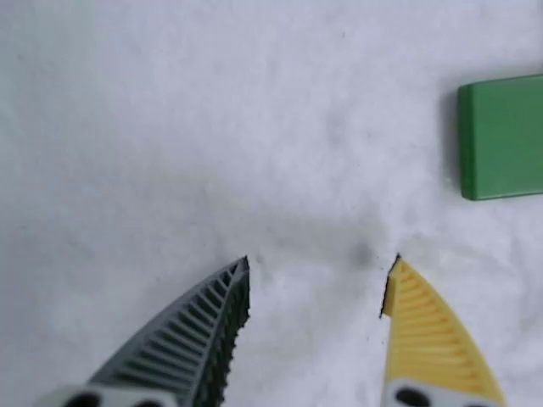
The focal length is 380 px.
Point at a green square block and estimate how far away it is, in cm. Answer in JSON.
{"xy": [501, 112], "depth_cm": 11.3}
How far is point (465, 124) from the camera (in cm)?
11.8
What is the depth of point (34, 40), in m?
0.125
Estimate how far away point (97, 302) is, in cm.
14.0
